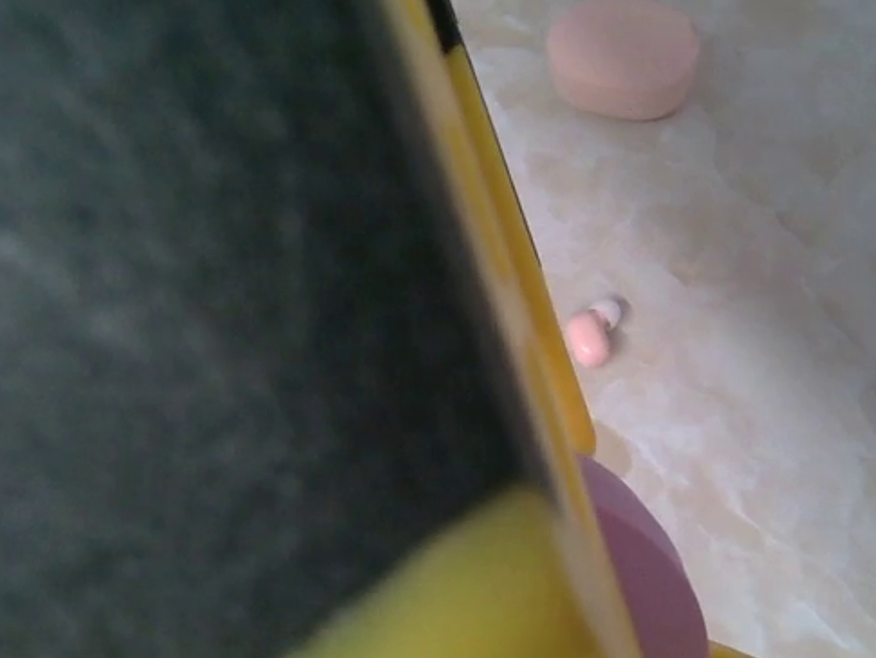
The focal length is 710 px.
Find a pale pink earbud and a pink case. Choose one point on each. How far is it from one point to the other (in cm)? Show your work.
Pale pink earbud: pixel (589, 337), depth ≈ 26.2 cm
Pink case: pixel (625, 56), depth ≈ 27.2 cm
Difference in the image plane ≈ 11.0 cm
Depth difference = 27.2 − 26.2 = 1.0 cm
Total distance = √(difference in the image plane² + depth difference²) = √(11.0² + 1.0²) = 11.0 cm
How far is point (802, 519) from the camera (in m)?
0.247
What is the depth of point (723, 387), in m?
0.262
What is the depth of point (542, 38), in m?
0.309
